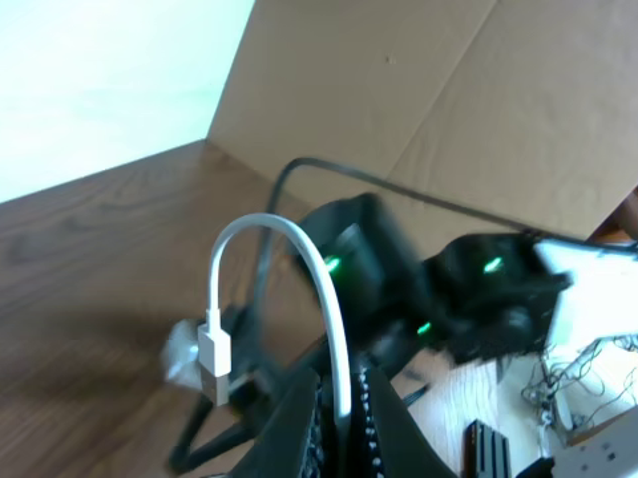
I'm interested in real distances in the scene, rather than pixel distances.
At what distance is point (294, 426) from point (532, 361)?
10.350 feet

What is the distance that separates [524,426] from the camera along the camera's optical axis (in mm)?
2236

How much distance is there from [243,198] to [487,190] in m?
0.50

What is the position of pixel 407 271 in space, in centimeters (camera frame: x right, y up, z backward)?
(5.5, -2.0, -26.7)

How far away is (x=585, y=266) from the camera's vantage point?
0.28 meters

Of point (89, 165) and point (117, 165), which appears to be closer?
point (89, 165)

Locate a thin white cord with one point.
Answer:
(332, 319)

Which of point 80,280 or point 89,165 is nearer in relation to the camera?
point 80,280

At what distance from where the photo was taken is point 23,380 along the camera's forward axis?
43.5 centimetres

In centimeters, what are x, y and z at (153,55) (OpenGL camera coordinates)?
(-26.2, 29.2, -69.7)

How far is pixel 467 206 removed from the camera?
2.935 feet

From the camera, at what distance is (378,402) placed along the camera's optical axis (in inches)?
2.94

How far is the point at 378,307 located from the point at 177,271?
0.45 meters

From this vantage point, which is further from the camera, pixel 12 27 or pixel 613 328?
pixel 12 27

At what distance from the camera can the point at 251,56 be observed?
0.92 meters

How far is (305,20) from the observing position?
85.2cm

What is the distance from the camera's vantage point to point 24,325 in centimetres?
47.9
